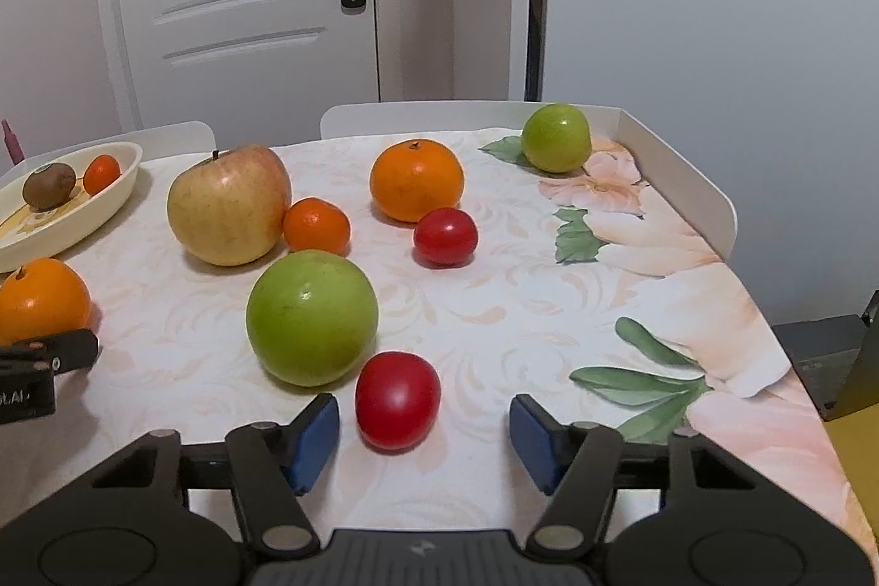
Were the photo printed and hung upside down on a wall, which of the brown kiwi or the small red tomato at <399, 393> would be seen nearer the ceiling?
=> The small red tomato.
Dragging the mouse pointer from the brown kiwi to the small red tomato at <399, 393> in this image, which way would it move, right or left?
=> Right.
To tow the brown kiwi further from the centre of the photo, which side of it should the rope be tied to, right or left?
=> Left.
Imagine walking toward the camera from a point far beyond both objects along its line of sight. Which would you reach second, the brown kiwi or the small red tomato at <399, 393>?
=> The small red tomato.
